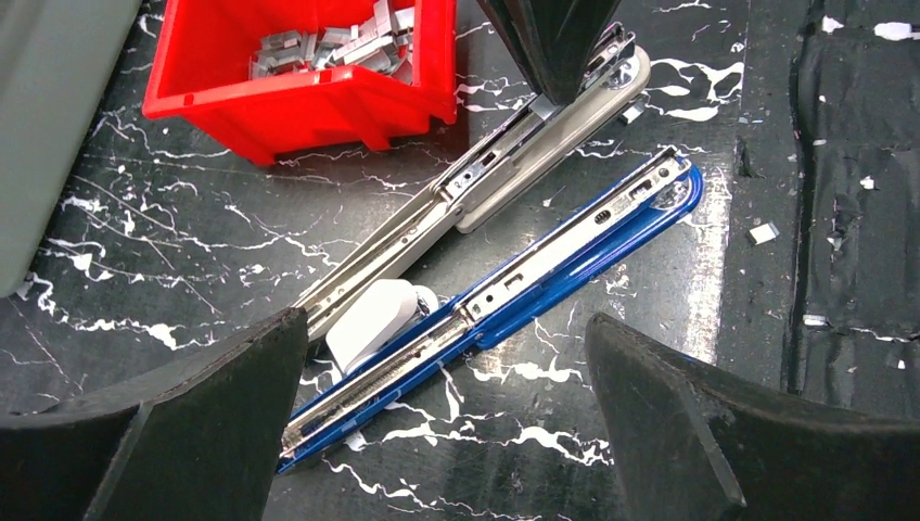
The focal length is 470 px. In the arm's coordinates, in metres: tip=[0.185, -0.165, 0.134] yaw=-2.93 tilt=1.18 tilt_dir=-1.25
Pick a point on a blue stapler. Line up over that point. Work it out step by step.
Blue stapler: at (541, 262)
Spot straight below the gripper: (503, 357)
Offset right in the image ≈ 0.026 m
Offset up in the image ≈ 0.046 m
Image right, in the arm's axes = (cos(yaw), sin(yaw)) = (cos(-2.93), sin(-2.93)) = (-0.978, -0.210)
Image up, in the arm's axes = (-sin(yaw), cos(yaw)) = (0.210, -0.978)
Move = offset right · image right + offset up · image up = 0.026 · (-0.978, -0.210) + 0.046 · (0.210, -0.978) = (-0.016, -0.050) m
New position = tip + move = (0.185, -0.165) + (-0.016, -0.050) = (0.169, -0.215) m
Distance to move = √((-0.016)² + (-0.050)²) = 0.052 m
Lined up before the move (within 0.02 m)? 0.052 ≥ 0.02, so no
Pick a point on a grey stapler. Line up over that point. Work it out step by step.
Grey stapler: at (522, 152)
Spot straight below the gripper: (503, 357)
Offset right in the image ≈ 0.018 m
Offset up in the image ≈ 0.114 m
Image right, in the arm's axes = (cos(yaw), sin(yaw)) = (cos(-2.93), sin(-2.93)) = (-0.978, -0.210)
Image up, in the arm's axes = (-sin(yaw), cos(yaw)) = (0.210, -0.978)
Move = offset right · image right + offset up · image up = 0.018 · (-0.978, -0.210) + 0.114 · (0.210, -0.978) = (0.006, -0.115) m
New position = tip + move = (0.185, -0.165) + (0.006, -0.115) = (0.191, -0.280) m
Distance to move = √(0.006² + (-0.115)²) = 0.115 m
Lined up before the move (within 0.02 m)? 0.115 ≥ 0.02, so no
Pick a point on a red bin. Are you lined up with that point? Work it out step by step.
Red bin: at (315, 107)
Spot straight below the gripper: (503, 357)
Offset right in the image ≈ -0.097 m
Offset up in the image ≈ 0.140 m
Image right, in the arm's axes = (cos(yaw), sin(yaw)) = (cos(-2.93), sin(-2.93)) = (-0.978, -0.210)
Image up, in the arm's axes = (-sin(yaw), cos(yaw)) = (0.210, -0.978)
Move = offset right · image right + offset up · image up = -0.097 · (-0.978, -0.210) + 0.140 · (0.210, -0.978) = (0.124, -0.117) m
New position = tip + move = (0.185, -0.165) + (0.124, -0.117) = (0.309, -0.282) m
Distance to move = √(0.124² + (-0.117)²) = 0.170 m
Lined up (within 0.02 m)? 0.170 ≥ 0.02, so no
